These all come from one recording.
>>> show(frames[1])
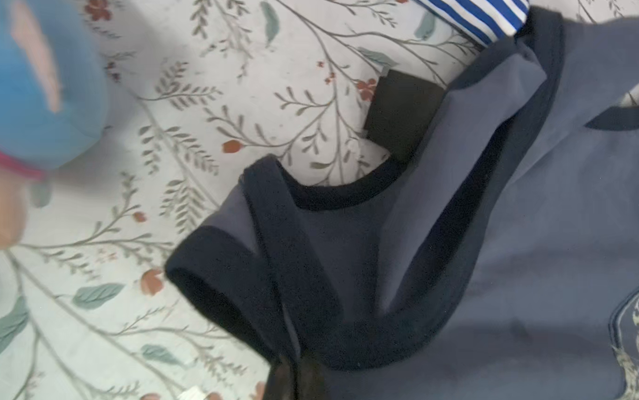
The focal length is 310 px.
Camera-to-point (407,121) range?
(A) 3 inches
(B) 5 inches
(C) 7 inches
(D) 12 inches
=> C
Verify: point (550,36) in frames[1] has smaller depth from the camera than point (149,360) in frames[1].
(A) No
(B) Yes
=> A
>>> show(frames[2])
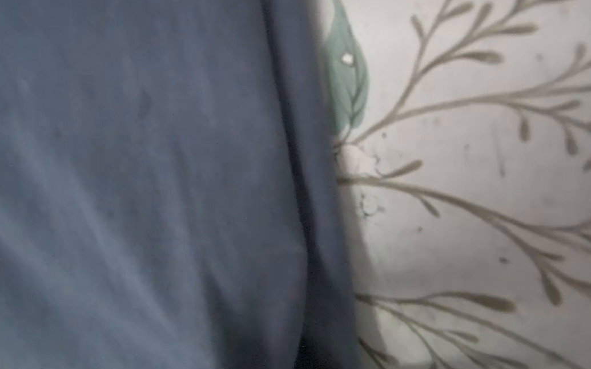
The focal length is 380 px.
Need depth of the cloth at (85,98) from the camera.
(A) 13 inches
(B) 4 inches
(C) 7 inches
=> B
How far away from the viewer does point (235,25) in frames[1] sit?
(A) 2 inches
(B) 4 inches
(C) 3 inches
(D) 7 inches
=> D
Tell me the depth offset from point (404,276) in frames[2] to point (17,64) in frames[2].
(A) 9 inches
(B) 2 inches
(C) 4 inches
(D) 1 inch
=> D
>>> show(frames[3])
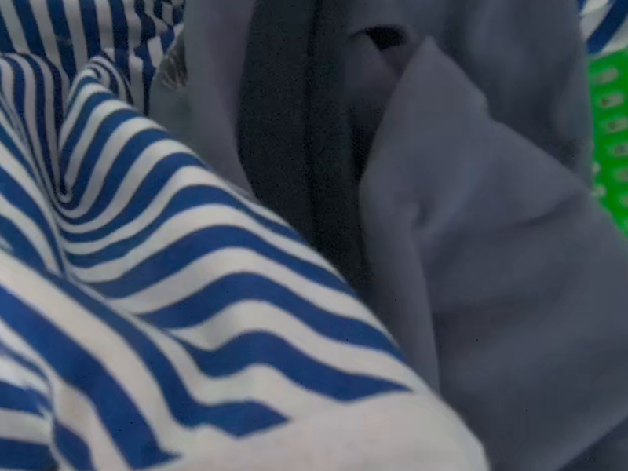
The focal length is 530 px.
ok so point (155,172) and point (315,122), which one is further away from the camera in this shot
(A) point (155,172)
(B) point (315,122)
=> B
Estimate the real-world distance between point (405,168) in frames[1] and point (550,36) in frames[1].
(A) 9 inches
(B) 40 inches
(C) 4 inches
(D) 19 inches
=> C
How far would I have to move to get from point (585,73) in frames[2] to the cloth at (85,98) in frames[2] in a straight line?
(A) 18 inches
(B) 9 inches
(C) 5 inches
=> C
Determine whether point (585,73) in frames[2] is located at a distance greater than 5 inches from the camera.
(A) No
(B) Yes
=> A
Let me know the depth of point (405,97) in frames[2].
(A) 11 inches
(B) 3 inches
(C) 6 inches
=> B
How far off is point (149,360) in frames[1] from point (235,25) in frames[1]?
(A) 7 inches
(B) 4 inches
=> A
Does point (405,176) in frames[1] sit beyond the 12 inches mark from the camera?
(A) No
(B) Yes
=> A
